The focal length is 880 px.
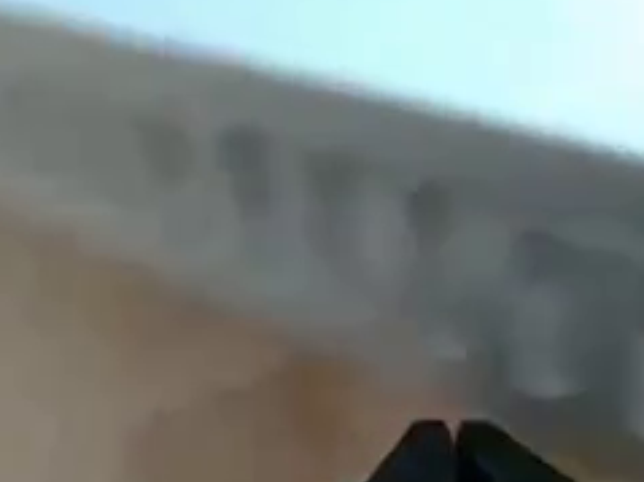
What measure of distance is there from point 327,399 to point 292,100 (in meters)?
0.041

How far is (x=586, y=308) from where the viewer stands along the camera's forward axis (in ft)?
0.297

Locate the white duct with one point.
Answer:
[599, 14]

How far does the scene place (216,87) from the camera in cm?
10.7

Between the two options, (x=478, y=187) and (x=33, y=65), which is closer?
(x=478, y=187)

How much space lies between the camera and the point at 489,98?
0.086m

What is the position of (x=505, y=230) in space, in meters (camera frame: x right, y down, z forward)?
(0.019, -0.001, 0.091)

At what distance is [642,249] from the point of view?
0.267 feet

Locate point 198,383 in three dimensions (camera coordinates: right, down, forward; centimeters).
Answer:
(-1.7, 2.0, 12.4)

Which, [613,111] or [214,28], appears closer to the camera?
[613,111]

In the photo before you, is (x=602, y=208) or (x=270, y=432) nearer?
(x=602, y=208)

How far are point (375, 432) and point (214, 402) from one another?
0.078 feet

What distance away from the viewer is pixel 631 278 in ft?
0.276

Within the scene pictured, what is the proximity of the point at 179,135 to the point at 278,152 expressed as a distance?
18mm

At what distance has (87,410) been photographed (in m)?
0.125

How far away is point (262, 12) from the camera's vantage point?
0.354 ft

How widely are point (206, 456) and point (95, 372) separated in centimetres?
2.6

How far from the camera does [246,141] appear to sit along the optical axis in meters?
0.110
